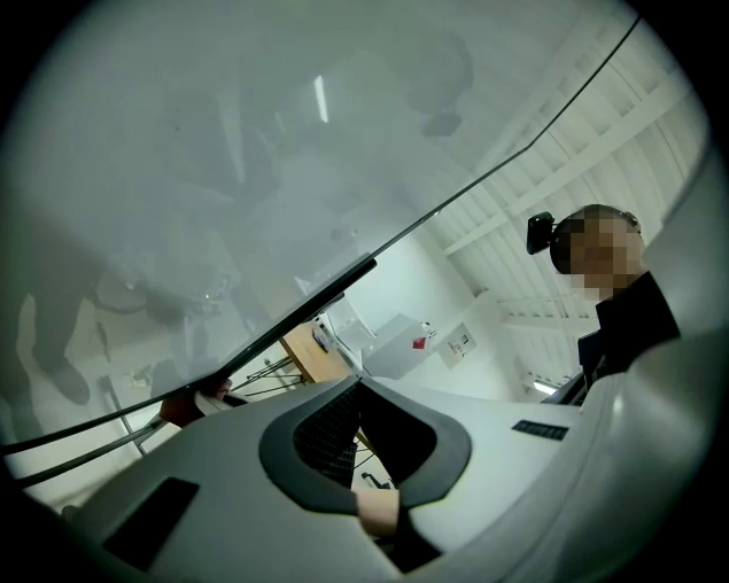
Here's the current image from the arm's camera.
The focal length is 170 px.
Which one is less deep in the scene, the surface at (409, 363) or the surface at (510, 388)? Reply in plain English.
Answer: The surface at (409, 363) sits closer.
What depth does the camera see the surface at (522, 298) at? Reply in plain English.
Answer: The camera is 1.92 m from the surface at (522, 298).
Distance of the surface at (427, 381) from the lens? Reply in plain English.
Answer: Somewhere near 2.33 m.
